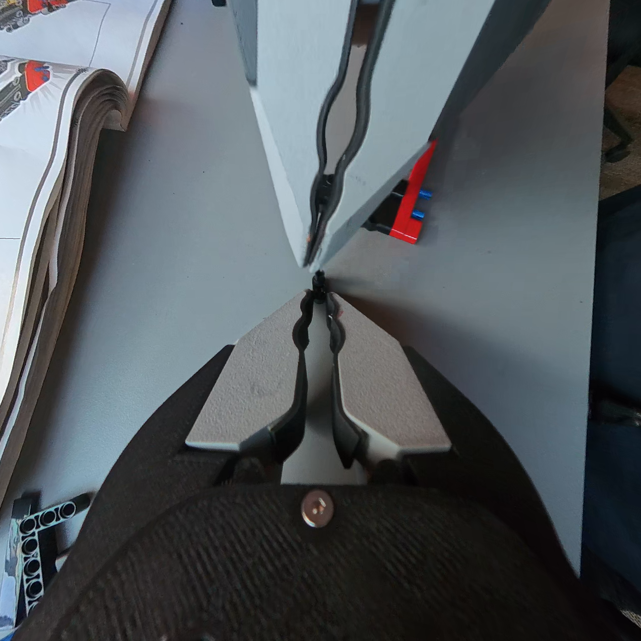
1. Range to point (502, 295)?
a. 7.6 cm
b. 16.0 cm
b
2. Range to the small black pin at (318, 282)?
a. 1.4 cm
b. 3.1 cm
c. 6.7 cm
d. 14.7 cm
d
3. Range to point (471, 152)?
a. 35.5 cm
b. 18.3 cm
b
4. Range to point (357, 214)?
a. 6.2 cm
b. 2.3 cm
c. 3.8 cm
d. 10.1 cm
d
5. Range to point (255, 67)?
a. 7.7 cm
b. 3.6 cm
a
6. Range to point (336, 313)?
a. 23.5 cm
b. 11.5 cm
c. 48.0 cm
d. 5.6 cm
b
